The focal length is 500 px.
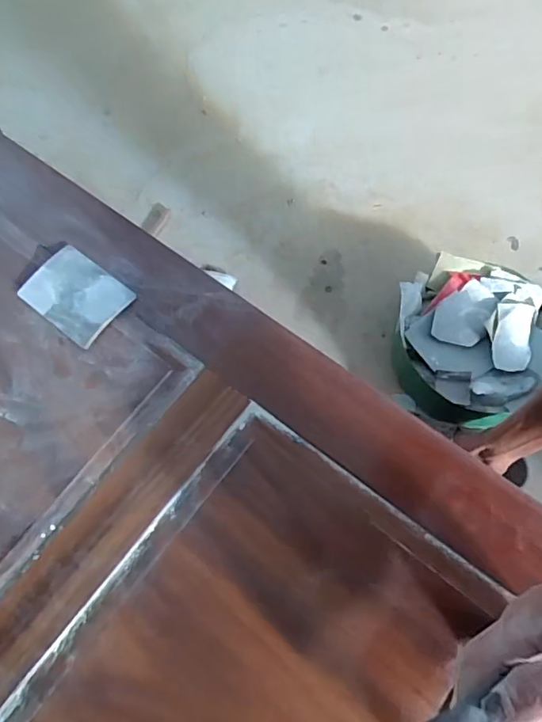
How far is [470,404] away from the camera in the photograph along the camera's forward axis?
82.6 cm

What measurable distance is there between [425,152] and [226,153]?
0.427 metres

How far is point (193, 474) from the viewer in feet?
1.486

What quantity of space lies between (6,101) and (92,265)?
824 millimetres

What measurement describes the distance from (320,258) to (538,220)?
0.440 m

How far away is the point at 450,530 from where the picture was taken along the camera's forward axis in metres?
0.430

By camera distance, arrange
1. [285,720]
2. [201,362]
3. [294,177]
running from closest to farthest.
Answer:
1. [285,720]
2. [201,362]
3. [294,177]

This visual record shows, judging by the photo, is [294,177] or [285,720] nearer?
[285,720]

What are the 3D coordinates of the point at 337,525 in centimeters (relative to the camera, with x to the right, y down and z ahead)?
(5.8, 14.3, 43.8)

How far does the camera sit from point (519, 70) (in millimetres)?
1141

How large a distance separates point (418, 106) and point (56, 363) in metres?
1.001

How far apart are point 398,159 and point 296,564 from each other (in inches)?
36.03

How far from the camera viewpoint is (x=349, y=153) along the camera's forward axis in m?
1.082

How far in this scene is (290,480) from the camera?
453 mm

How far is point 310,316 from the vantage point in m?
0.943

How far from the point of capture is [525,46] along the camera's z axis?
115.6 cm

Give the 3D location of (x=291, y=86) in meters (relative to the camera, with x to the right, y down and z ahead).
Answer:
(0.046, -0.620, 1.138)

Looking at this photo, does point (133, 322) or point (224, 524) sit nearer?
point (224, 524)

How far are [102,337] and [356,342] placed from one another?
544 millimetres

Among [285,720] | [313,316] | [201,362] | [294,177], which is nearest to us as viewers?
[285,720]

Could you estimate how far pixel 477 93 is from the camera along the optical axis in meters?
1.125

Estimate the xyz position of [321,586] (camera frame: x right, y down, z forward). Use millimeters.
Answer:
(42, 187, 417)
